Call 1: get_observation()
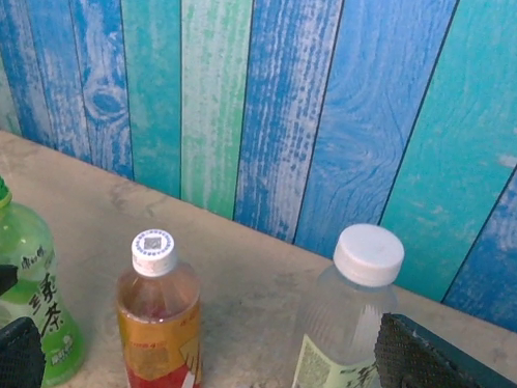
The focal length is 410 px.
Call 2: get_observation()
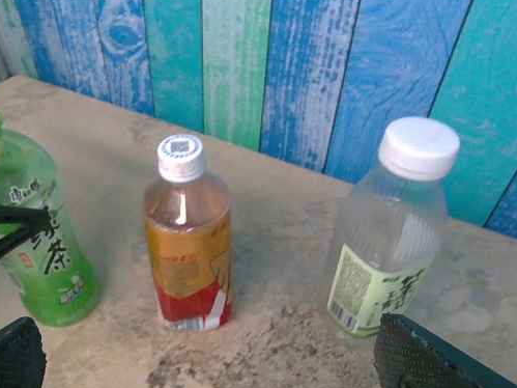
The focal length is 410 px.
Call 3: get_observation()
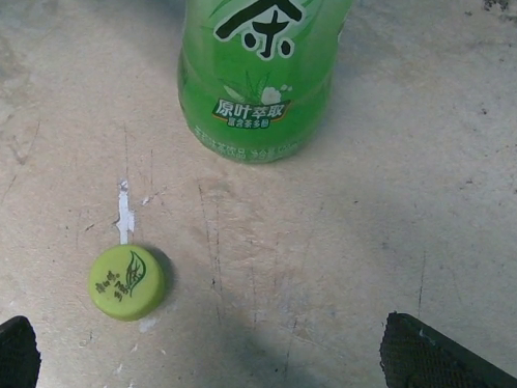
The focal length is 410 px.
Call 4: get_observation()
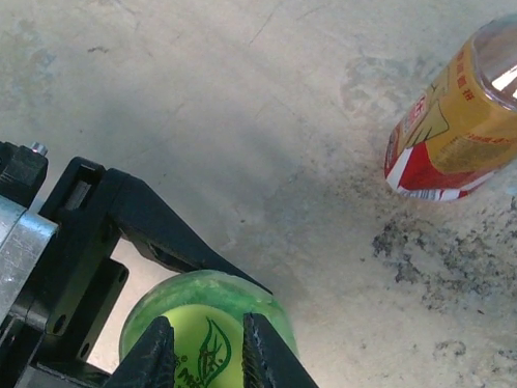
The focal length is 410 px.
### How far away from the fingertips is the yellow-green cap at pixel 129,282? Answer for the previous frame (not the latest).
It's 2.9 inches.

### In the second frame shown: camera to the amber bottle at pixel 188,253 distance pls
The camera is 11.2 inches from the amber bottle at pixel 188,253.

